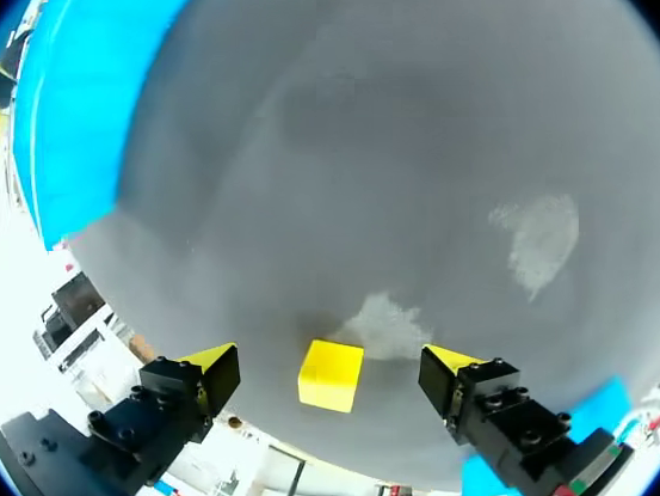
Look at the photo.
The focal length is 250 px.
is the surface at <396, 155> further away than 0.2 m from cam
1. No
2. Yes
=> 1
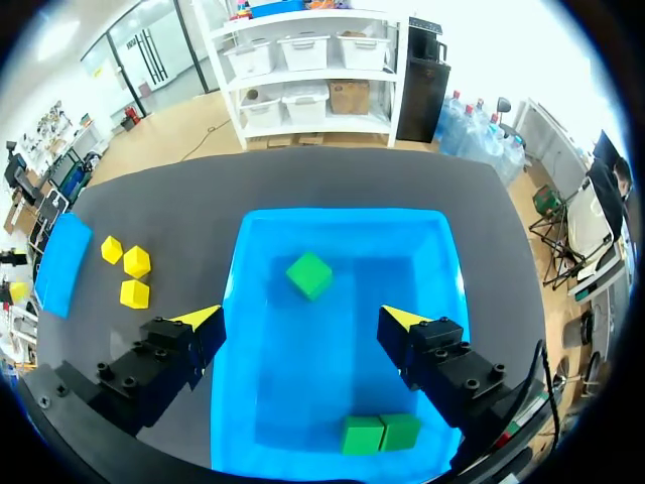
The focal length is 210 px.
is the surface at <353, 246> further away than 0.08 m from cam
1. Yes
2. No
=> 1
